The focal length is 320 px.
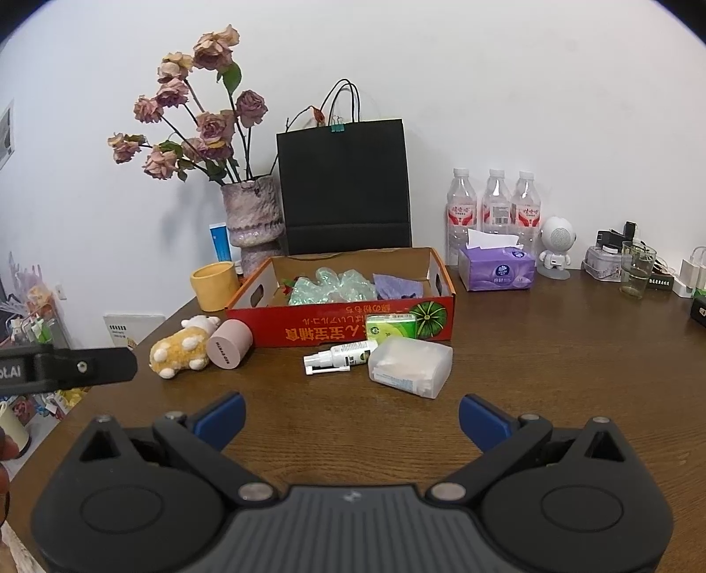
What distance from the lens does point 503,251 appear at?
566mm

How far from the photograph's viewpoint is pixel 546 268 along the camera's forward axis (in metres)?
0.633

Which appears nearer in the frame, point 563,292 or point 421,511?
point 421,511

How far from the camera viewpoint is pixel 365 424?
1.087ft

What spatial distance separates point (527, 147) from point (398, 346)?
547 millimetres

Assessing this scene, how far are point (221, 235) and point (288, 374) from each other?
18.29 inches

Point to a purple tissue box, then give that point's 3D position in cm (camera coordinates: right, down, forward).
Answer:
[497, 273], at (26.6, -8.3, 56.1)

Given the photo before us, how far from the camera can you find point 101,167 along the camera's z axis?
0.787 m

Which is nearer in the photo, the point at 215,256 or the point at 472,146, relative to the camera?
the point at 472,146

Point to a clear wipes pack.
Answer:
(411, 366)

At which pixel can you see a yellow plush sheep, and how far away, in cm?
[181,346], 41.8 cm

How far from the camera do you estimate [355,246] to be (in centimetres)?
63.8

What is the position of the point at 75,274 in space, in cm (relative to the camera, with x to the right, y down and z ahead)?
(-122.2, -19.6, 105.5)

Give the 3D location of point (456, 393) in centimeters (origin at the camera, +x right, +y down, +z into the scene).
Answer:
(11.8, 8.5, 35.7)

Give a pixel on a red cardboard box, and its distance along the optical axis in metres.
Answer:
[309,331], 0.461 metres

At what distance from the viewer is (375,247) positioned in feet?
2.072

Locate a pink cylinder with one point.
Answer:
(230, 344)

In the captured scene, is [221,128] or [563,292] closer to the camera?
[221,128]

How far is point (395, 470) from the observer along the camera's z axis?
0.900 feet

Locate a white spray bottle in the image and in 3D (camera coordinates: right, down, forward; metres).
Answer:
[338,355], at (-0.018, 0.046, 0.411)

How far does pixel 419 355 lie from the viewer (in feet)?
1.187

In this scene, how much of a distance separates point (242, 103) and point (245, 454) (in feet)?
1.871

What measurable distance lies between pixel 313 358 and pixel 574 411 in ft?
1.065
